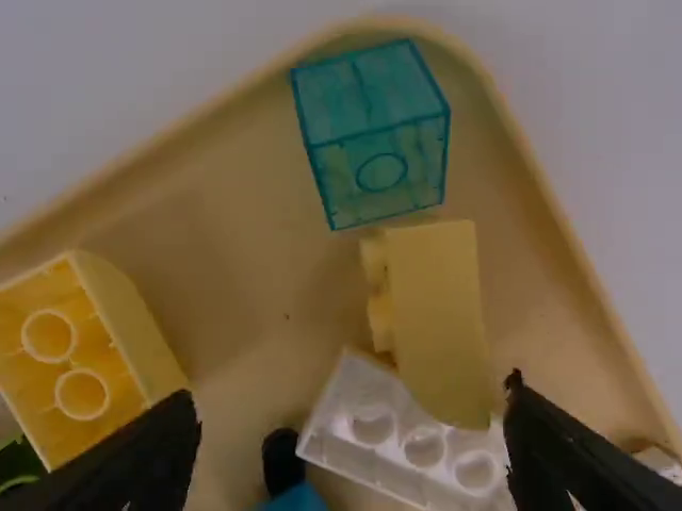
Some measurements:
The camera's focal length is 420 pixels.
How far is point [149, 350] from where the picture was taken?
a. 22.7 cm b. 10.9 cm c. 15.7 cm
b
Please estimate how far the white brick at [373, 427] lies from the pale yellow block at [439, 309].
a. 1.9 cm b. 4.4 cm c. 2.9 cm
b
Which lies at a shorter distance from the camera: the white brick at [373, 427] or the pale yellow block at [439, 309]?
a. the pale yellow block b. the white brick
a
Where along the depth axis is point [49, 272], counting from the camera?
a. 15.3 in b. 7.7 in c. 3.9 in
c
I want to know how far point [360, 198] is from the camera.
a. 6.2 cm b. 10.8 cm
b
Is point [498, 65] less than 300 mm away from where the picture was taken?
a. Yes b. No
a
